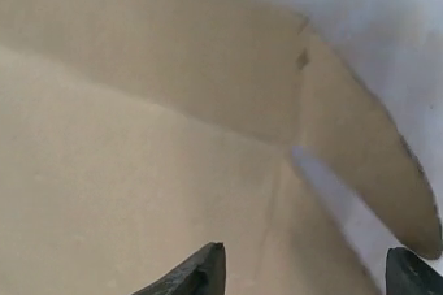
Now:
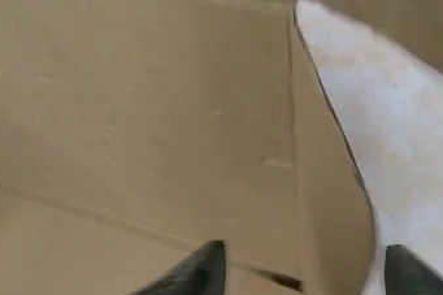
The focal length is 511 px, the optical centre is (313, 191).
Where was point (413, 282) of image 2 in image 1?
on the gripper
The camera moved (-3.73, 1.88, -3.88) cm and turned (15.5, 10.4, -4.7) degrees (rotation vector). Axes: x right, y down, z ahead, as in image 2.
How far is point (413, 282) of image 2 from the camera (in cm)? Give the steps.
In image 1: it moves with the camera, so can't triangulate
Depth by eye ≈ 13.0 cm
